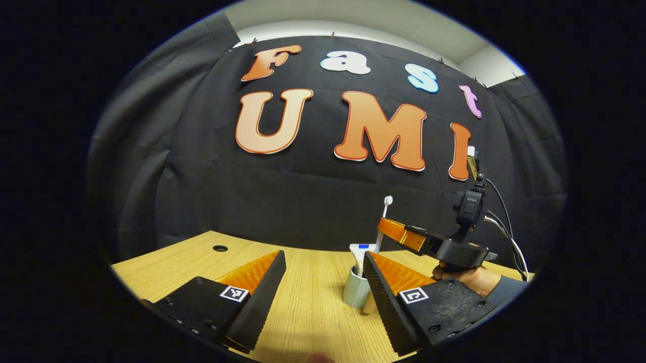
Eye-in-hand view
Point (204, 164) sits 22.7 inches from the camera.
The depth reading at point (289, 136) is 22.3 inches.
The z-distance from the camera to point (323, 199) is 23.2 inches.
